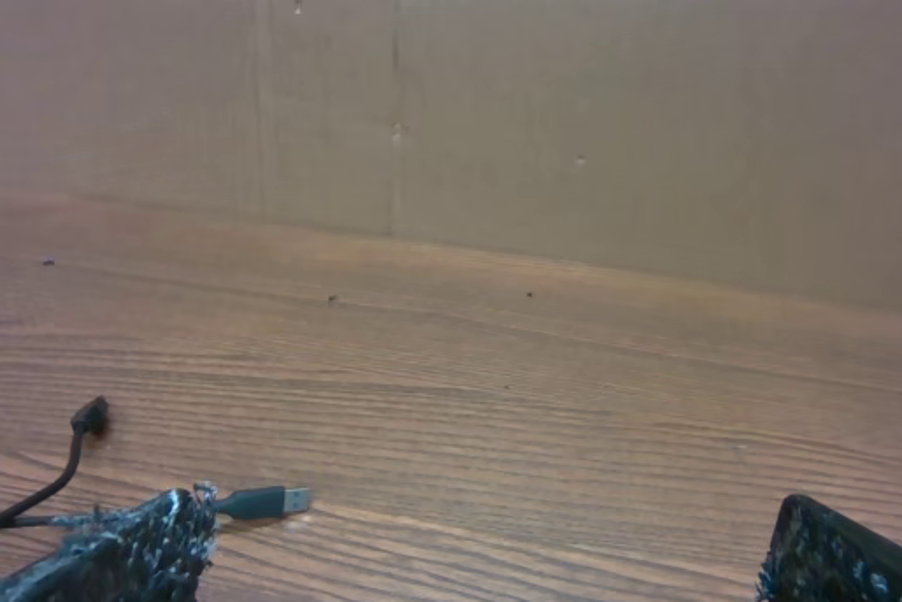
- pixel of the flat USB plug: (267, 502)
